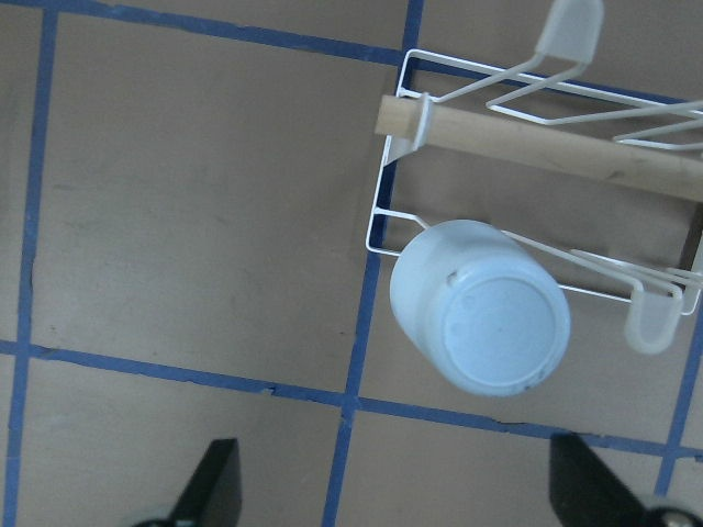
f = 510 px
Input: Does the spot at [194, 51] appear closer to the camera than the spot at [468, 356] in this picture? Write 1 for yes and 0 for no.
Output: 0
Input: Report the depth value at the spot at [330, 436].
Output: 37.2 cm
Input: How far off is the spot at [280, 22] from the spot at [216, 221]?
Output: 13.8 cm
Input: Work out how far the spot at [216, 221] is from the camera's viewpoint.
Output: 35.2 cm
